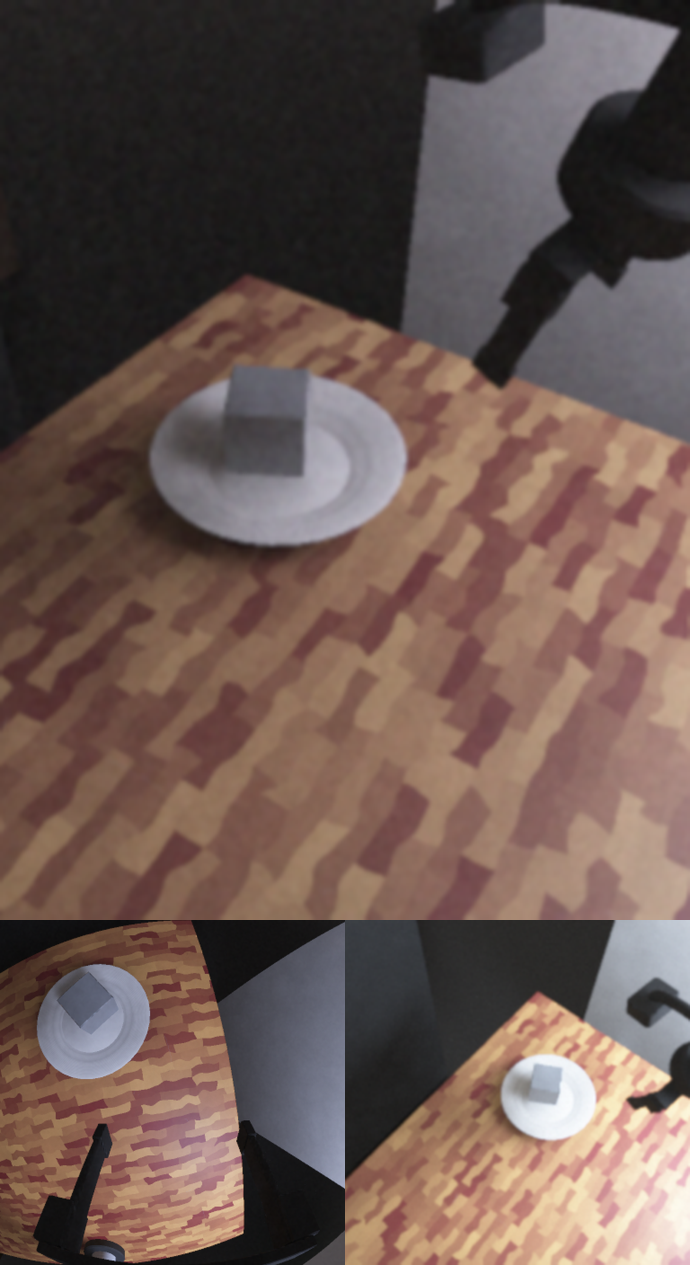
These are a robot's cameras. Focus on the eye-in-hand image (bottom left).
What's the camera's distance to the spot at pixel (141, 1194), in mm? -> About 277 mm.
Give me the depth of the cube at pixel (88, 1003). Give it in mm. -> About 174 mm.
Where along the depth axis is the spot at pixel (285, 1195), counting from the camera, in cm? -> About 7.1 cm.
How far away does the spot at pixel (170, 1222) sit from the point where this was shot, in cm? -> About 29.6 cm.
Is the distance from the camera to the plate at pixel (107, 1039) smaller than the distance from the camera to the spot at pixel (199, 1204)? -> Yes.
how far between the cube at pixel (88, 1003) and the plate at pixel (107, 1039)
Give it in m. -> About 0.063 m.
